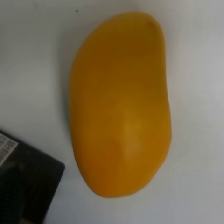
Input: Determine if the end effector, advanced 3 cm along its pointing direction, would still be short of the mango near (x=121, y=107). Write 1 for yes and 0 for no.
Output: 1
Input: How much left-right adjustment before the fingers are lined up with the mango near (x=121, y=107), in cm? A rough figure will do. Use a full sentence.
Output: The side-to-side move that centers the gripper on the mango near (x=121, y=107) is 1 cm to the left.
